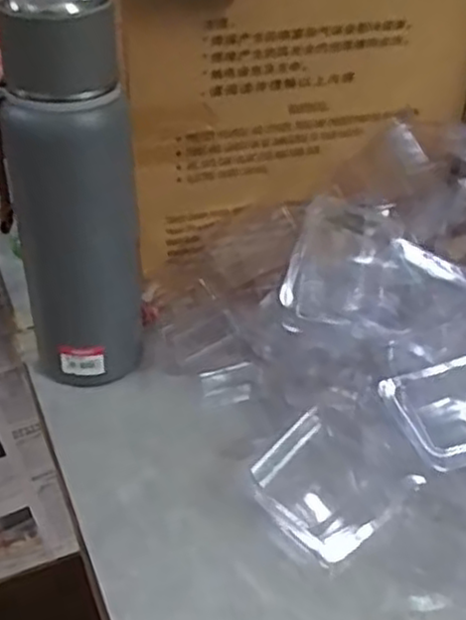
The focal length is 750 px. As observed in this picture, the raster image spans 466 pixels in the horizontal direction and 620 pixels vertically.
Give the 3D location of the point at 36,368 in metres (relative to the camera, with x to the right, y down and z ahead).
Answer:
(-0.158, 0.047, 0.591)

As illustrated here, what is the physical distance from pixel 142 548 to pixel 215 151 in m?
0.311

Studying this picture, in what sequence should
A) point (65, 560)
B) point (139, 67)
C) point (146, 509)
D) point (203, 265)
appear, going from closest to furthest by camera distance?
point (146, 509)
point (139, 67)
point (203, 265)
point (65, 560)

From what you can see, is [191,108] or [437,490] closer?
[437,490]

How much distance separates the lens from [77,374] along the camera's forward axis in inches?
22.34

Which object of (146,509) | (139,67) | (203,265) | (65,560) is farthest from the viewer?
(65,560)

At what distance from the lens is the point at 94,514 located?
48.0cm

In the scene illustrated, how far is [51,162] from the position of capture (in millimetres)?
477

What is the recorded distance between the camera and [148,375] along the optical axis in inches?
23.31

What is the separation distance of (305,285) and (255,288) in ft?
0.186

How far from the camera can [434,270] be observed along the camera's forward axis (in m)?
0.509

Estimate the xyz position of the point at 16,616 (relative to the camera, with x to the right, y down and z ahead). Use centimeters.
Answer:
(-26.6, 37.7, 88.2)

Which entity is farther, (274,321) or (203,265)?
(203,265)

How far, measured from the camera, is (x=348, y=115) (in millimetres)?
611

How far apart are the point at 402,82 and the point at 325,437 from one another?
0.285 metres

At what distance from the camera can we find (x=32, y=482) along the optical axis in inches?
37.65

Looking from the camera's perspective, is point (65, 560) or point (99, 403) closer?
point (99, 403)

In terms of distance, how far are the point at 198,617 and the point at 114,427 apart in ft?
0.571

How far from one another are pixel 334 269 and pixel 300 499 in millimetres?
168

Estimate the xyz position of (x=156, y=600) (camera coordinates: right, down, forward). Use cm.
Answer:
(-4.5, 17.2, 42.9)

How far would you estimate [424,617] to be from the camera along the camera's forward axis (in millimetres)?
425

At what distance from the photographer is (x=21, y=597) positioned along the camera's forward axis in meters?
0.855

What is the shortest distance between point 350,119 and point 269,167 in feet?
0.238
